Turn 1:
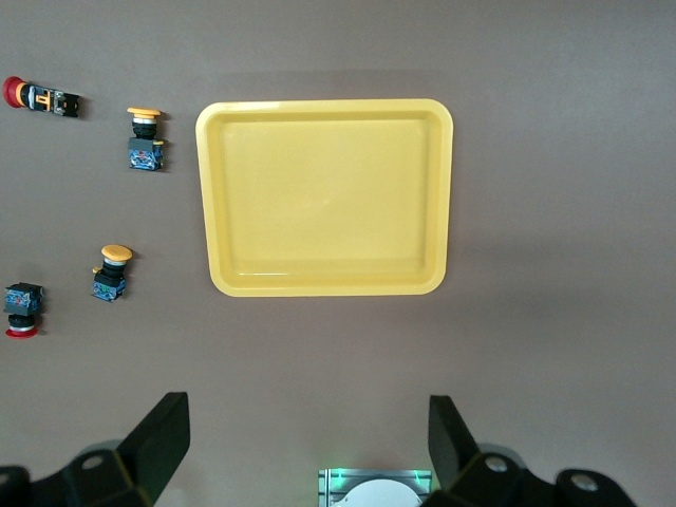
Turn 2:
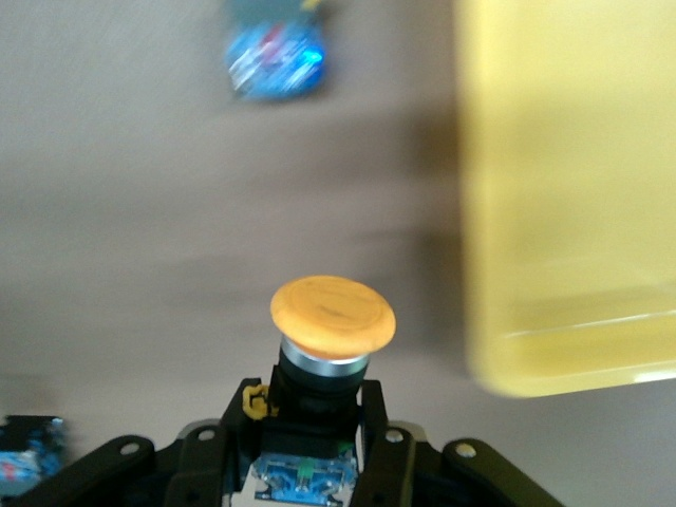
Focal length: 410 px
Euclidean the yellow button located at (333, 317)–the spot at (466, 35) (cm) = 14
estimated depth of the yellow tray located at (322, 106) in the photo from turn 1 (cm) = 53
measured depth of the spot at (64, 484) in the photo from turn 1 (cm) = 10
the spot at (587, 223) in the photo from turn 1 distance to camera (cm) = 59
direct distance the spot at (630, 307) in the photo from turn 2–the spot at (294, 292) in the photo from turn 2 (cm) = 22
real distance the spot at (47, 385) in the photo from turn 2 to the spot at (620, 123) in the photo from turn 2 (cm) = 36
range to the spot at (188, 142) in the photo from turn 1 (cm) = 56
